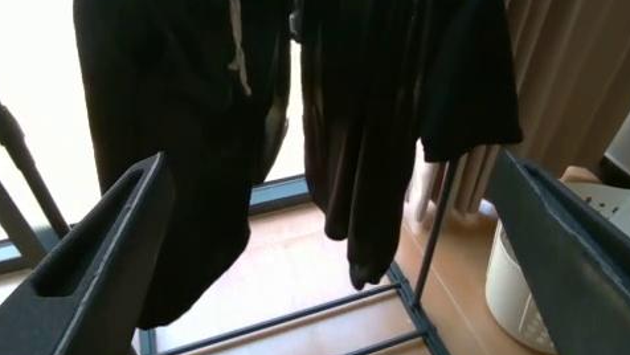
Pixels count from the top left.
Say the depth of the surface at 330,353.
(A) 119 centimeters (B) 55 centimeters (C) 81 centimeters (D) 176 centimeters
(A) 119 centimeters
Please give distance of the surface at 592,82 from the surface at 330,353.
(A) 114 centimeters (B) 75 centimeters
(A) 114 centimeters
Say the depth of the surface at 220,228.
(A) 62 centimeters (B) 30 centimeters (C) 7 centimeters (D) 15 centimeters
(A) 62 centimeters
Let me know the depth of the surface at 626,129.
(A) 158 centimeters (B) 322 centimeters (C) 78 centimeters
(A) 158 centimeters
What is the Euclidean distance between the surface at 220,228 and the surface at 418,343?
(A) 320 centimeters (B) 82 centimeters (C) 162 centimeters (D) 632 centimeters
(B) 82 centimeters
